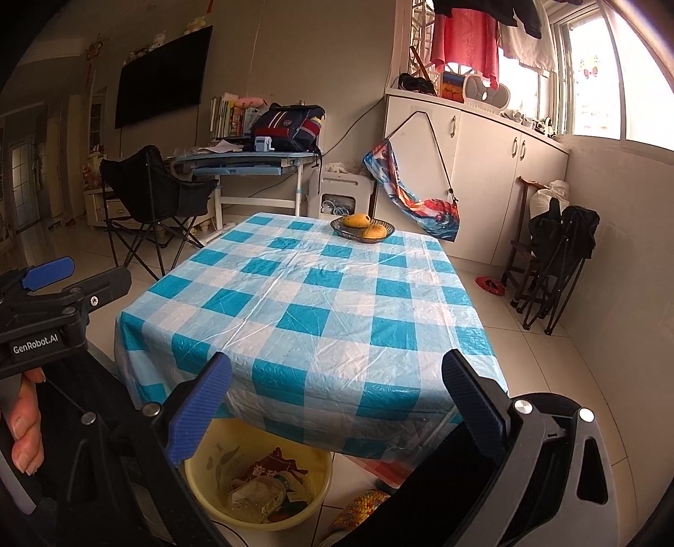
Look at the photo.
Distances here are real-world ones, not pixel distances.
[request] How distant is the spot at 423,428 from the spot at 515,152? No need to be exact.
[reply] 1.55 m
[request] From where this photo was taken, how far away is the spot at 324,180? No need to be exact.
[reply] 1.38 m
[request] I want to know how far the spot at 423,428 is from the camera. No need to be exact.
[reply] 0.25 m
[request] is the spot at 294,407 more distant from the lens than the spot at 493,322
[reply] No
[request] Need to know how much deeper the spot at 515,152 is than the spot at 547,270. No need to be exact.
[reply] 0.15 m
